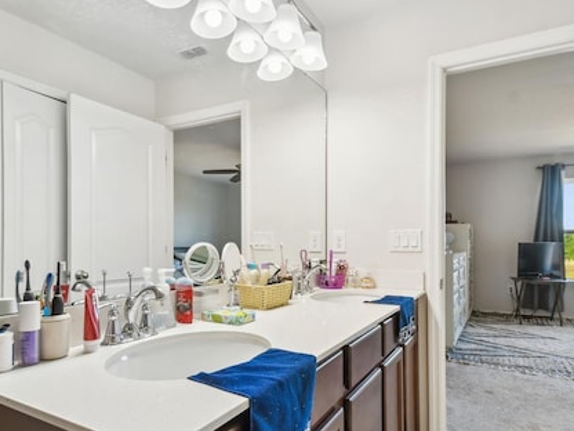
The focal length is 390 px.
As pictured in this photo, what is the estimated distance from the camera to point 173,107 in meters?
1.41

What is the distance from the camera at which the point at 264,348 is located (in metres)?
1.09

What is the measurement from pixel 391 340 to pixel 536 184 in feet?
17.7

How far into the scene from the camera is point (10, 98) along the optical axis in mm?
942

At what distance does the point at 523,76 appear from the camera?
3174 mm

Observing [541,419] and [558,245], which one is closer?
[541,419]

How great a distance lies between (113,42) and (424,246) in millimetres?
1631

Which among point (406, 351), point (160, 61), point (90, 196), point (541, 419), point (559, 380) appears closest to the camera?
point (90, 196)

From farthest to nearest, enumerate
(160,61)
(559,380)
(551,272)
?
1. (551,272)
2. (559,380)
3. (160,61)

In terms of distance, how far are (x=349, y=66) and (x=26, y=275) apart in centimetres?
197

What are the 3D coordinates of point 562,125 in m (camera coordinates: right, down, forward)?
(2.93, -0.95, 4.38)

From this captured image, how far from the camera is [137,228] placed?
49.4 inches

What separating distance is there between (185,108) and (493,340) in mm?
4389

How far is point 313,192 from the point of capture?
2245mm

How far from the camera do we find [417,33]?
2143 mm

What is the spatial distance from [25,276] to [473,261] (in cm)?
631

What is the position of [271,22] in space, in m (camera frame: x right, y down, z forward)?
(-0.08, -0.91, 1.92)

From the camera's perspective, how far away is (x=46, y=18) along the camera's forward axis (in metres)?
1.06

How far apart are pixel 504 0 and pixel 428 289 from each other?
142cm

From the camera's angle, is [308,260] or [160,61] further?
[308,260]

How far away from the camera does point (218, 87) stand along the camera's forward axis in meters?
1.65

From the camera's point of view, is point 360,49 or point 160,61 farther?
point 360,49

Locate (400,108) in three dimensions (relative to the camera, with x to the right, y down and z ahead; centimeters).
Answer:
(60, -56, 214)
